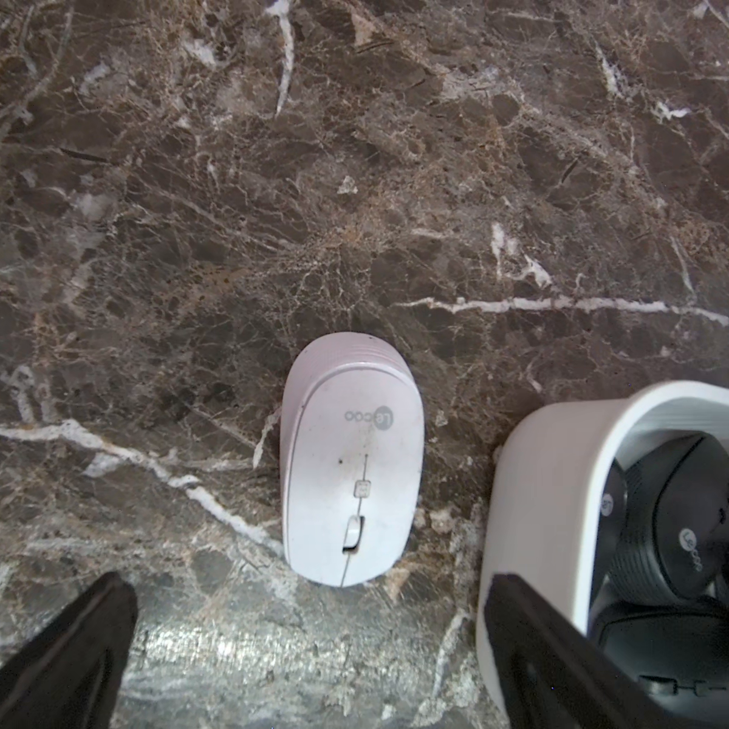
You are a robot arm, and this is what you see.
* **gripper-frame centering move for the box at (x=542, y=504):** right: 0.091 m, down: 0.031 m
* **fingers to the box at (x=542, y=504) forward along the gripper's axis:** 0.057 m
